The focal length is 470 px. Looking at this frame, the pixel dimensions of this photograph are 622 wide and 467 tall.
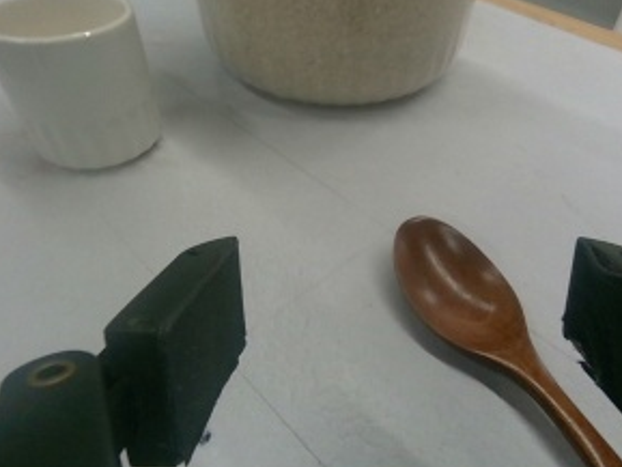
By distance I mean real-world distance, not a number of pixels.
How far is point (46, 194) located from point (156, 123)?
0.06 m

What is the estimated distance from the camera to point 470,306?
0.557 feet

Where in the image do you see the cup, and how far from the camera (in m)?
(74,74), 0.210 m

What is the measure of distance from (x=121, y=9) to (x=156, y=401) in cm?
21.6

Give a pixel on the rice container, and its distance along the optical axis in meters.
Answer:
(332, 35), 0.240 meters

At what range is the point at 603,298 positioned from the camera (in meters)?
0.08

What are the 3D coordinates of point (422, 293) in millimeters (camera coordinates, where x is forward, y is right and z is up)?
(175, 43, -23)

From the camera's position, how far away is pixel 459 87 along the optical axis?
0.31 meters

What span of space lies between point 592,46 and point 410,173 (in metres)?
0.25

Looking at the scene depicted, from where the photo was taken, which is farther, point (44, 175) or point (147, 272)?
point (44, 175)

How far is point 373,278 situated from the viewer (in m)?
0.20

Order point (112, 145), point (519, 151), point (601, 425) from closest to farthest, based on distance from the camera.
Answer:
point (601, 425), point (112, 145), point (519, 151)

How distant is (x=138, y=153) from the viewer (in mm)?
252

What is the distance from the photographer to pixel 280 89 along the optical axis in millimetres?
275

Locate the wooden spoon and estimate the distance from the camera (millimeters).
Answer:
(468, 295), 172 millimeters

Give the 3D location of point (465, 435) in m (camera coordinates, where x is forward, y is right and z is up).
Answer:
(0.149, 0.052, -0.067)

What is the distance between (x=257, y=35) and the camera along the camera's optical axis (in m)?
0.25

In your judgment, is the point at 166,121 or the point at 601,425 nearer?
the point at 601,425

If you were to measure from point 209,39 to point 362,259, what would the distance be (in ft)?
0.61

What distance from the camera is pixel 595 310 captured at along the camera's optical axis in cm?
8.2
